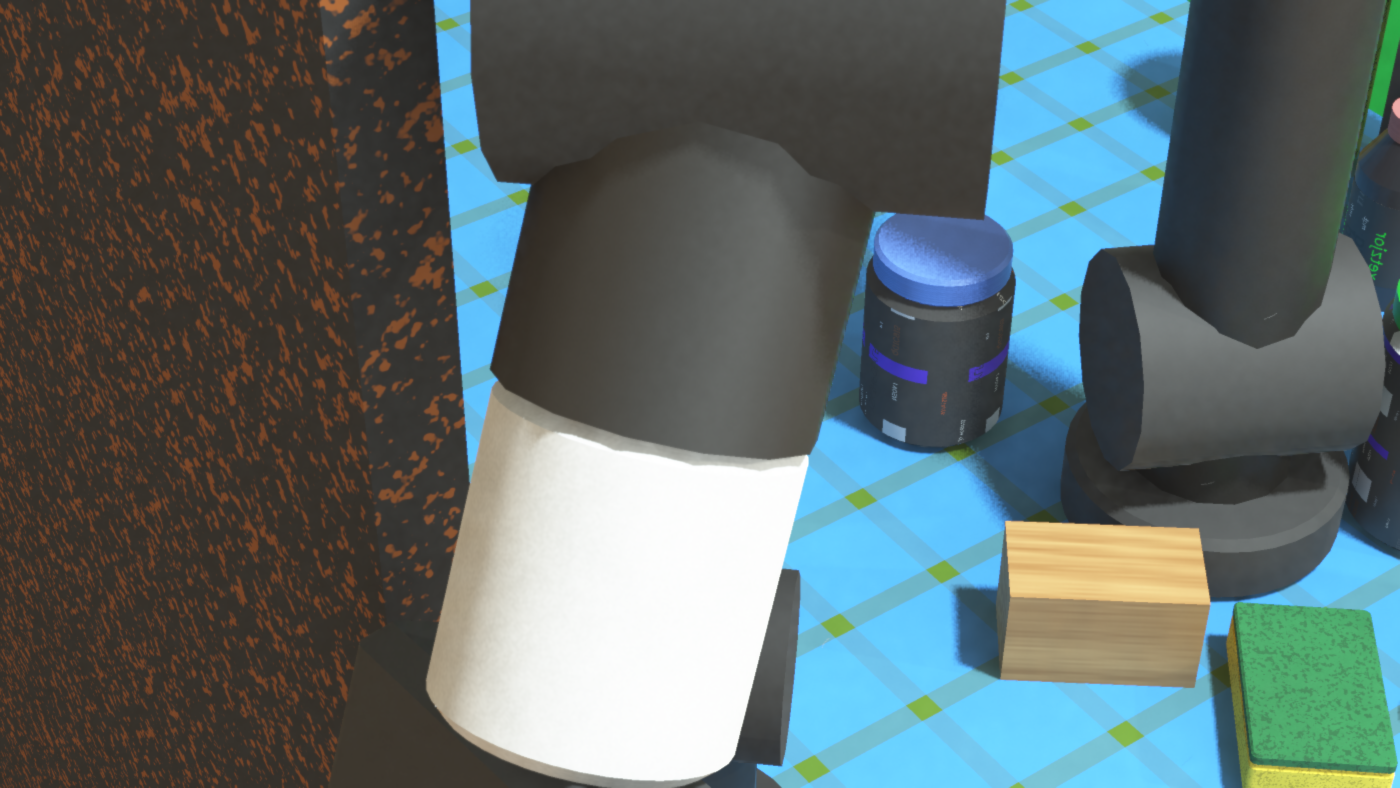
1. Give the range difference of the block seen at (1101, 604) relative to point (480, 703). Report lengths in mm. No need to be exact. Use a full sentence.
Subtracting the depth of point (480, 703) from that of the block seen at (1101, 604) gives 626 mm.
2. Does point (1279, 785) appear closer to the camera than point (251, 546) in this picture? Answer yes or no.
No.
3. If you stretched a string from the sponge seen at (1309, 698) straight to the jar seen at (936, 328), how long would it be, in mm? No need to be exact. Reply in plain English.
Straight-line distance, the sponge seen at (1309, 698) to the jar seen at (936, 328): 236 mm.
